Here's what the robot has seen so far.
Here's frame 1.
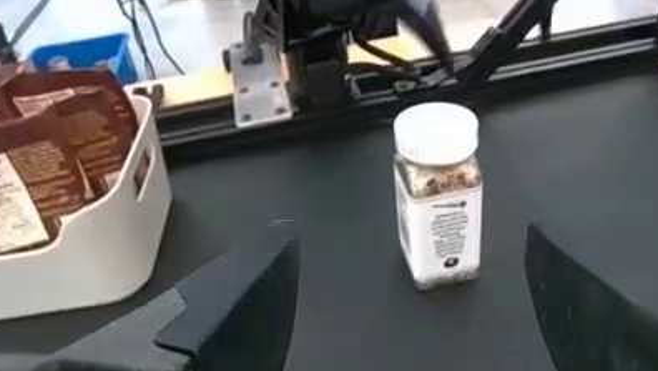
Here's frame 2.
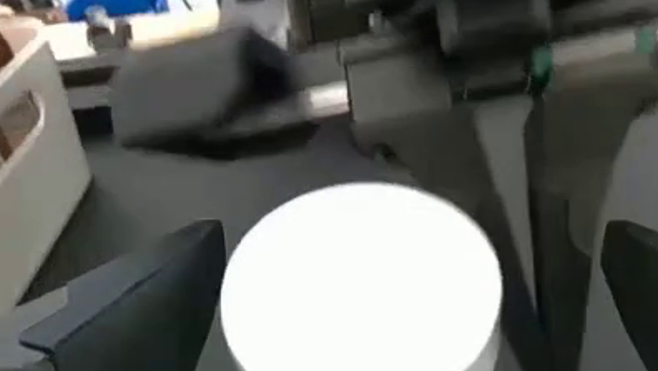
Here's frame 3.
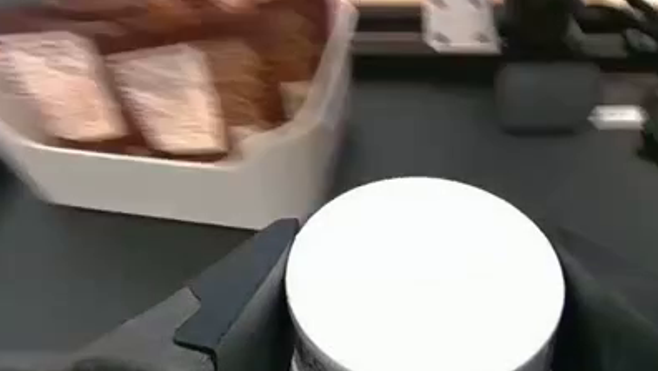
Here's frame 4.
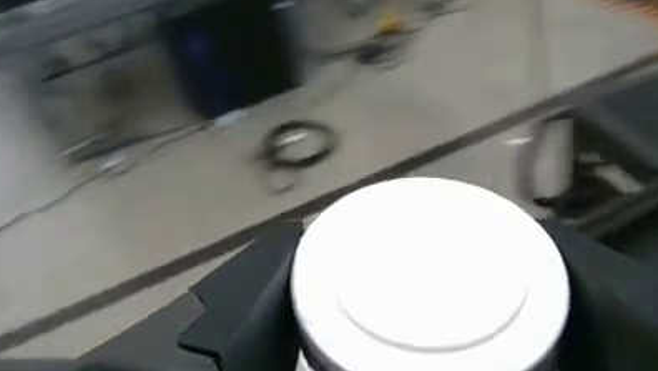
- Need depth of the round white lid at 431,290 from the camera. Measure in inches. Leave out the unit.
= 3.4
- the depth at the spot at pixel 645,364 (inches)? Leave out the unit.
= 2.6
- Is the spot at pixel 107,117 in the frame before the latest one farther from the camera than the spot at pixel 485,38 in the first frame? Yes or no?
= no
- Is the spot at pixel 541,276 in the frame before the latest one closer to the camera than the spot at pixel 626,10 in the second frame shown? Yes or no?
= yes
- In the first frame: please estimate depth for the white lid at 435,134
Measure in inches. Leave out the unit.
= 11.2
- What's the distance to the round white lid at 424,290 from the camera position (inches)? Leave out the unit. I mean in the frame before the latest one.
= 3.4
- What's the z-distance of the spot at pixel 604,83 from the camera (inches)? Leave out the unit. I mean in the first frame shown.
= 19.4
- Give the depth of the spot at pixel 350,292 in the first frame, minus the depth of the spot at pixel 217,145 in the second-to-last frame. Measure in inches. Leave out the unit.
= 2.0
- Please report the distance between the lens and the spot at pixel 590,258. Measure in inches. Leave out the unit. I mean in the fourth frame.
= 3.3
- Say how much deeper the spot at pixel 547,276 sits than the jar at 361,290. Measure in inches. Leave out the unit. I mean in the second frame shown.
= 1.3
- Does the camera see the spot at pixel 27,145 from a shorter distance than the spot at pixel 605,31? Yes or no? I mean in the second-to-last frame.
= yes
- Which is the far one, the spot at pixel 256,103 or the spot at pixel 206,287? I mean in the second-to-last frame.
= spot at pixel 256,103
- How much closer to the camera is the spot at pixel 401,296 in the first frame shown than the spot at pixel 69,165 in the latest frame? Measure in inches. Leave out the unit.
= 81.1
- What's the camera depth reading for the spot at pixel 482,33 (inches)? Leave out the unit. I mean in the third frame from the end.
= 4.2
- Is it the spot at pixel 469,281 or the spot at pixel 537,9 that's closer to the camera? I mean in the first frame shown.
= spot at pixel 469,281
